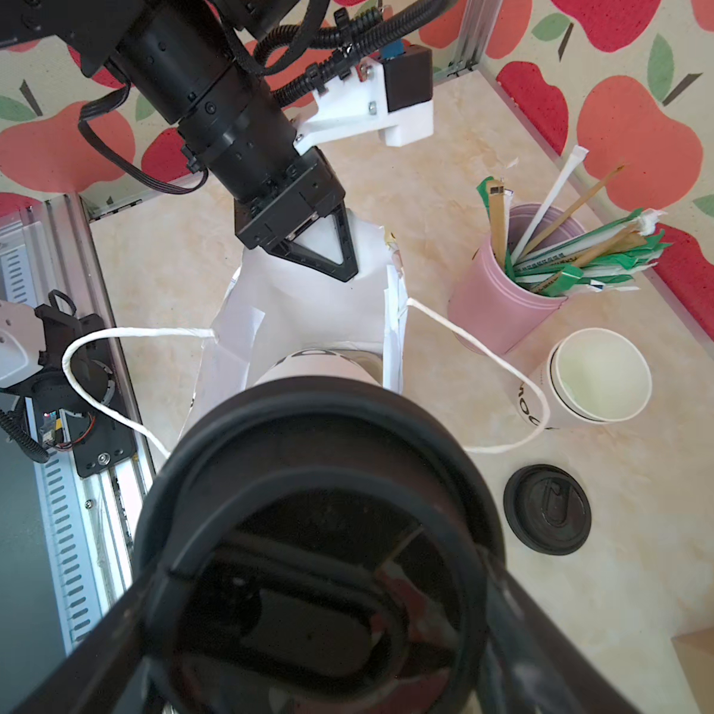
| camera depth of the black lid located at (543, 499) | 44.1 centimetres |
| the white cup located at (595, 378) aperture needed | 9.8 centimetres |
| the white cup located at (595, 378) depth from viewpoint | 41.6 centimetres |
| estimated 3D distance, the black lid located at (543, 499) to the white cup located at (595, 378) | 13.6 centimetres |
